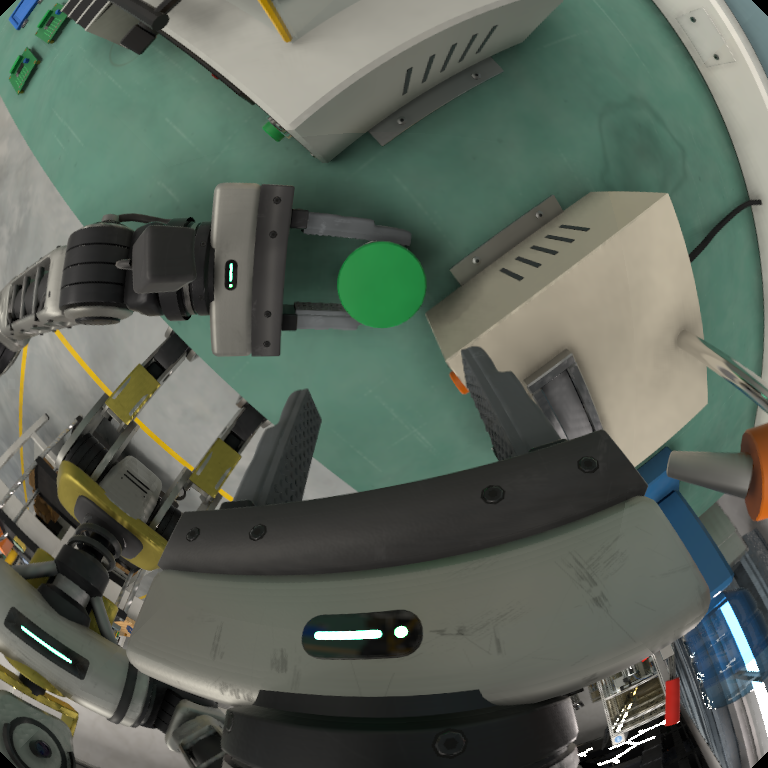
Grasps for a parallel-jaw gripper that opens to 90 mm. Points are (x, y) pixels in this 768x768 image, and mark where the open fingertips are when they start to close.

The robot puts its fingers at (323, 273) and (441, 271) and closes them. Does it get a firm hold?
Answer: Yes

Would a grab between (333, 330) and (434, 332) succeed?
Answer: No

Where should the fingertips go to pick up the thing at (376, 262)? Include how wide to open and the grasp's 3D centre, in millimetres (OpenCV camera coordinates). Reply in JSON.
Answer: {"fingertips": [[329, 280], [436, 277]], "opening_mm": 77, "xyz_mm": [-1, -75, 218]}

